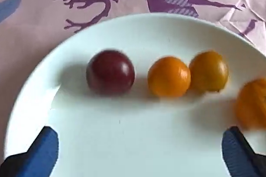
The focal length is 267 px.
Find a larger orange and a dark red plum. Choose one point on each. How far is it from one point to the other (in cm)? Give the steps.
Larger orange: at (261, 103), depth ≈ 20.5 cm
Dark red plum: at (109, 72), depth ≈ 20.7 cm
Gap in the image plane ≈ 12.8 cm
Depth gap = 20.7 - 20.5 = 0.2 cm
Distance = sqrt(gap in the image plane^2 + depth gap^2) = sqrt(12.8^2 + 0.2^2) = 12.8 cm
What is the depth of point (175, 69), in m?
0.218
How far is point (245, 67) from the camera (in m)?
0.248
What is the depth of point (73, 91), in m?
0.221
